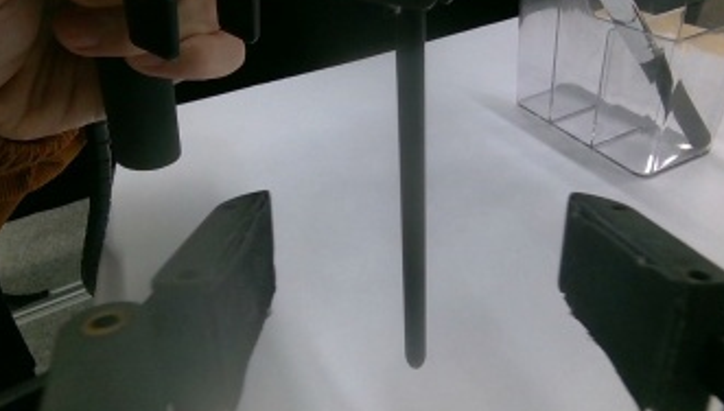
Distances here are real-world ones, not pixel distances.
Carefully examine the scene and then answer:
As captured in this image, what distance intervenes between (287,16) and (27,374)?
54.2 centimetres

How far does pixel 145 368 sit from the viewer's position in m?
0.06

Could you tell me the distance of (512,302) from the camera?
0.22 meters

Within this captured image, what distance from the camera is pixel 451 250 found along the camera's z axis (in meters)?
0.26

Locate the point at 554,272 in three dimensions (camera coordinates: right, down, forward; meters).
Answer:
(0.096, 0.033, 0.233)

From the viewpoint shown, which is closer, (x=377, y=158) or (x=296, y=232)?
(x=296, y=232)

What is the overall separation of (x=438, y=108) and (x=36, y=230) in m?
1.59

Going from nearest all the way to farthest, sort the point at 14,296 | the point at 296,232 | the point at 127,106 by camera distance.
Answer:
the point at 127,106, the point at 296,232, the point at 14,296

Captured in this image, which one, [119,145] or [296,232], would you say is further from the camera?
[296,232]

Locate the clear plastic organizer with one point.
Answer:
(644, 64)

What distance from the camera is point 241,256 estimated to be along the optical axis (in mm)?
81

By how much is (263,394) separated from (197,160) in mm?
226

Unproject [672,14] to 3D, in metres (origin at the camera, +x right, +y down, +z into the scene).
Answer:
(0.187, -0.115, 0.276)

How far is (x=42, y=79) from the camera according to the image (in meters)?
0.18

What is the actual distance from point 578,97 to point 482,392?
20.3 cm

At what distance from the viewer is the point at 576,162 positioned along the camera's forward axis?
300mm

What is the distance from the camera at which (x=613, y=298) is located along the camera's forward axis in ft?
0.26

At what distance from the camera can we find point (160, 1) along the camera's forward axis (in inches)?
4.54
